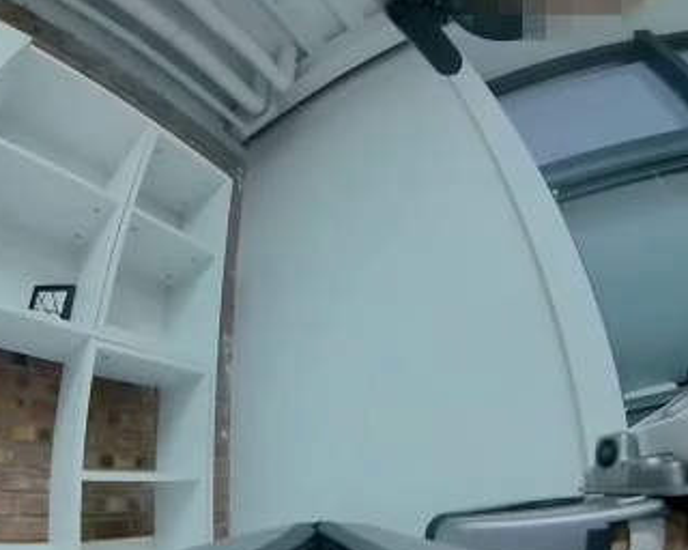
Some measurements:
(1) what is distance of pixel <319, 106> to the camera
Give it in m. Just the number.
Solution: 1.606
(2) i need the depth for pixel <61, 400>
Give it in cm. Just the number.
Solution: 50.1
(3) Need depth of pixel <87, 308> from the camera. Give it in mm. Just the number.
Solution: 549
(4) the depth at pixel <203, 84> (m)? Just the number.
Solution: 1.366
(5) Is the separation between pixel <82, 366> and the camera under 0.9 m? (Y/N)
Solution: Y
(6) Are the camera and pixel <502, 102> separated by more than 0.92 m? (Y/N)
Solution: Y
